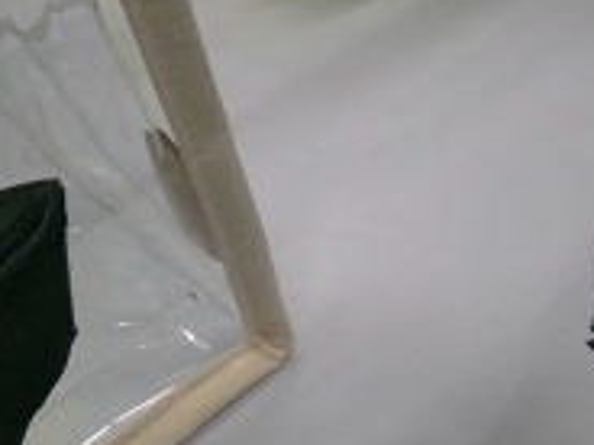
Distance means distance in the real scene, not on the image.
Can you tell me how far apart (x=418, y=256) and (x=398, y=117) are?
0.068 m

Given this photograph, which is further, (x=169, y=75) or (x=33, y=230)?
(x=169, y=75)

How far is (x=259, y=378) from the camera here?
0.556 ft

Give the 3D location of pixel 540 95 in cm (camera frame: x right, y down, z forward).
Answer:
(8.4, -4.4, 24.2)

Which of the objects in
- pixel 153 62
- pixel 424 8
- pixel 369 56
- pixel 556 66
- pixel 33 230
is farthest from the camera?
pixel 424 8

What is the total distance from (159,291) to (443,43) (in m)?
0.154

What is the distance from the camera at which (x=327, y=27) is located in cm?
30.1

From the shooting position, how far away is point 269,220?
214 mm

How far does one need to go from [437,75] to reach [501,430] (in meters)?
0.147

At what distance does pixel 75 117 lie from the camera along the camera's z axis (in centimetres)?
27.1

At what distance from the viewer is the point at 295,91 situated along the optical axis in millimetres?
267

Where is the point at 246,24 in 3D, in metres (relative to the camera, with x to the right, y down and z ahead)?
(-0.022, -0.089, 0.314)

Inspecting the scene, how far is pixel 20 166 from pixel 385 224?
0.451ft

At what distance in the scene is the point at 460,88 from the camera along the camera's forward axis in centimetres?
25.3

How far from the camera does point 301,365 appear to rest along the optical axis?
0.566 ft

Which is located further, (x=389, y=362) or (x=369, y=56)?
(x=369, y=56)

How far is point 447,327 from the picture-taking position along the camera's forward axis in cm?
17.5

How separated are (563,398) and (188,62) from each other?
10.8cm

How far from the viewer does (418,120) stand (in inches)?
9.52

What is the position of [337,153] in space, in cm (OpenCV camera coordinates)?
(1.3, -2.3, 23.4)

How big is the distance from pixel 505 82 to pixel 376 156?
6.1 cm

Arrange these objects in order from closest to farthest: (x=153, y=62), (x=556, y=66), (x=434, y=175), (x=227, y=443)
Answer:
(x=153, y=62)
(x=227, y=443)
(x=434, y=175)
(x=556, y=66)
